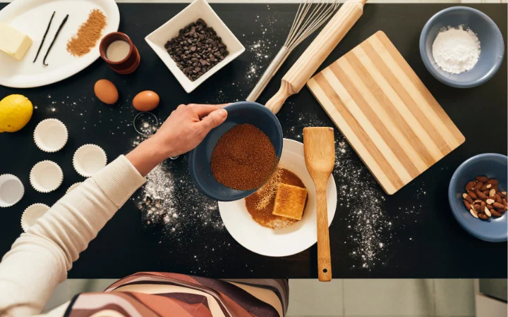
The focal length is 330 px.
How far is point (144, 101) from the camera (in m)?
1.006
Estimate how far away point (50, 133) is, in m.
1.016
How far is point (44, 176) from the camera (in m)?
1.000
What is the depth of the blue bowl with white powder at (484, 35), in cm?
101.4
